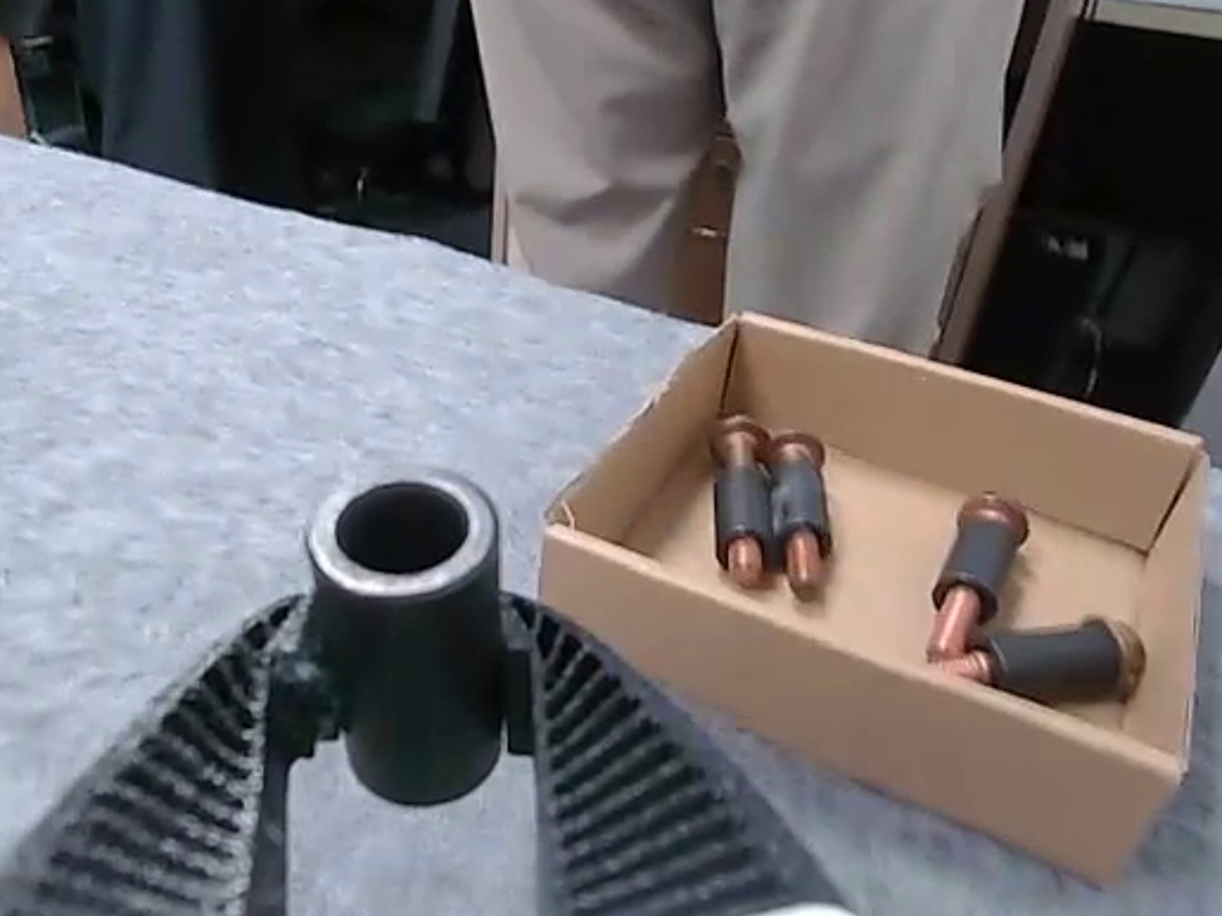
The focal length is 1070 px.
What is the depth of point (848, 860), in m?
0.25
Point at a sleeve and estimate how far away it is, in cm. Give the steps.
Position in the image: (404, 596)
Opposite edges: (315, 645), (502, 635)
Size in the image = sqrt((502 - 315)**2 + (645 - 635)**2) = 187 px
Real size ~ 2.0 cm
Distance from the camera = focal length * real size / size in the image = 1070 * 2.0 / 187 = 11.4 cm
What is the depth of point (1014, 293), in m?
1.44
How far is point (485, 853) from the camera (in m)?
0.25
